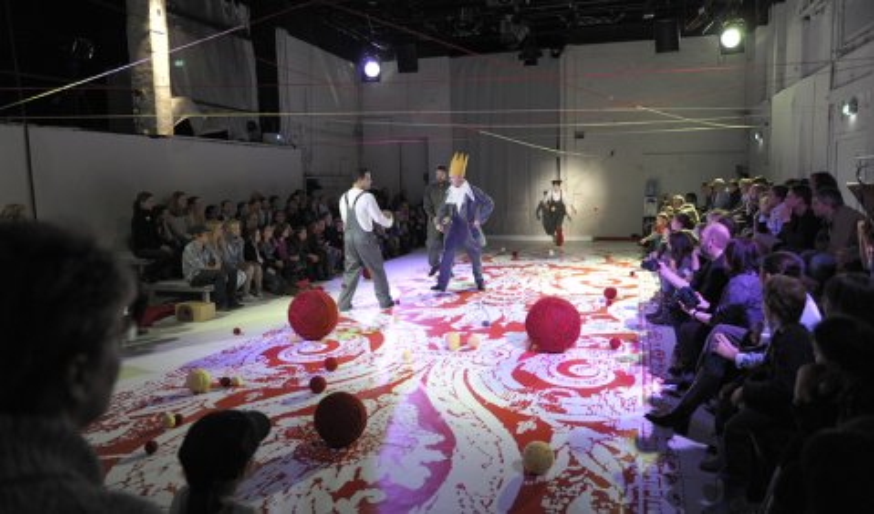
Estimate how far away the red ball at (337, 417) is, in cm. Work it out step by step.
Edge pixels: (340, 391), (340, 449)
True size ≈ 31.4 cm
Size in pixels = 449 − 391 = 58 px
Focal length ≈ 660 px
Depth = focal length × true size ÷ size in pixels = 660 × 31.4 ÷ 58 = 357.3 cm
